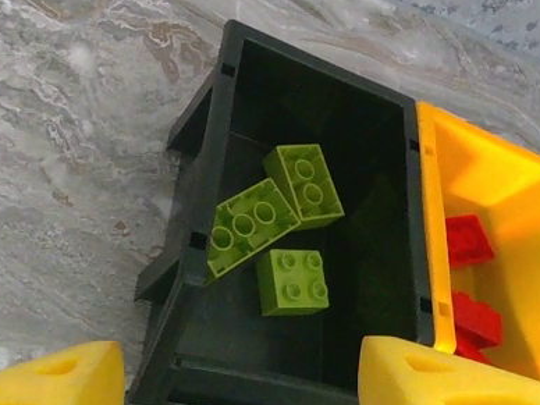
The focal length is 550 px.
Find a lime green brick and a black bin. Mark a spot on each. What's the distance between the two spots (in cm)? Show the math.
Lime green brick: at (290, 274), depth ≈ 29.3 cm
Black bin: at (352, 120), depth ≈ 32.1 cm
Difference across the image ≈ 9.4 cm
Depth difference = 32.1 − 29.3 = 2.8 cm
Total distance = √(difference across the image² + depth difference²) = √(9.4² + 2.8²) = 9.8 cm
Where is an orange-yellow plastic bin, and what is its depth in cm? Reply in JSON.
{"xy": [476, 173], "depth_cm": 35.0}
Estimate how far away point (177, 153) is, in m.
0.32
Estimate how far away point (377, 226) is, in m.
0.29
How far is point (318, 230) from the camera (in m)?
0.34
